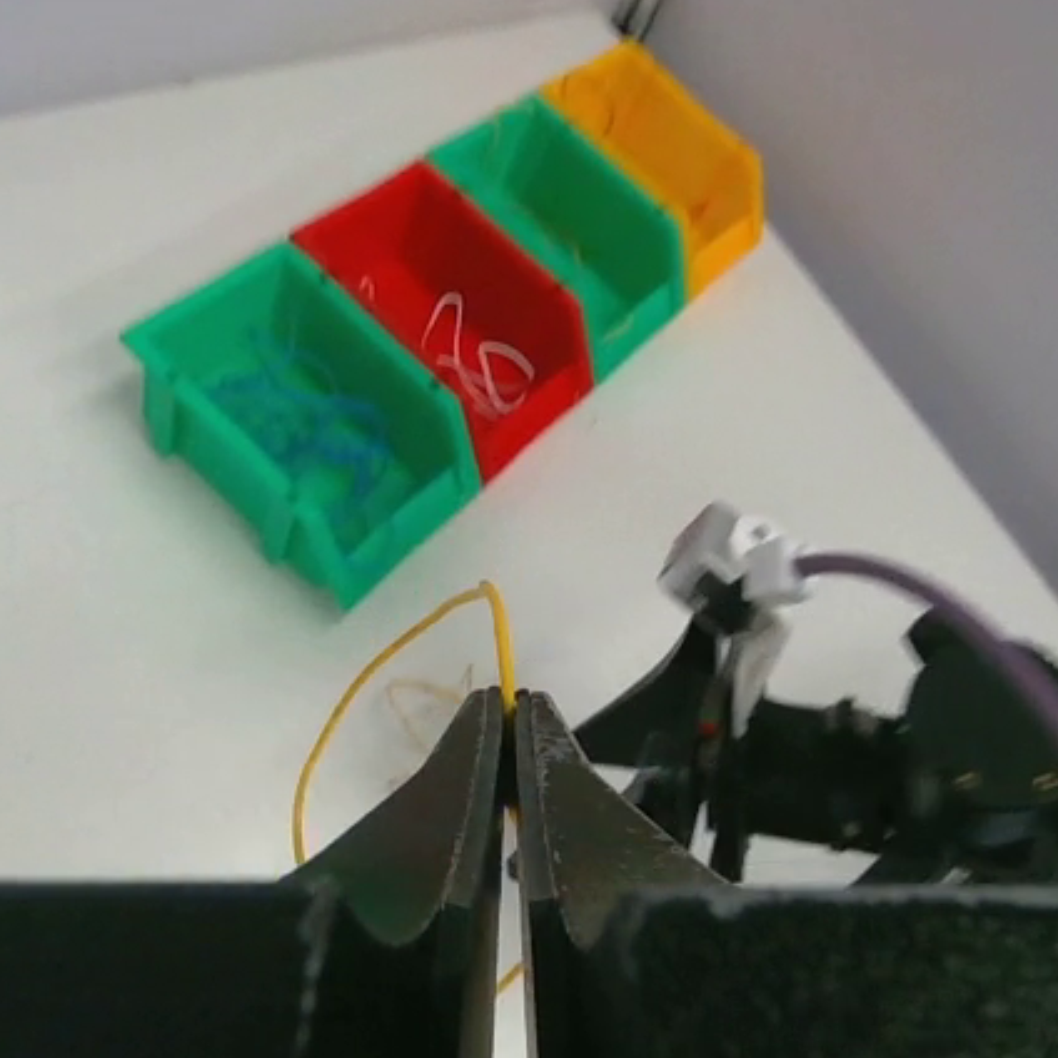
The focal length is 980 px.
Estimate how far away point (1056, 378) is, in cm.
76.4
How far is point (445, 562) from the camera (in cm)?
60.3
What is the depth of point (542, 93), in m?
0.700
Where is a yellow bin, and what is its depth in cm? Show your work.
Pixel: (622, 98)
Endpoints: (598, 55), (745, 254)
Apparent size = sqrt((745 - 598)**2 + (254 - 55)**2) = 247 px
Actual size ~ 18.7 cm
Depth = focal length * actual size / apparent size = 980 * 18.7 / 247 = 74.2 cm
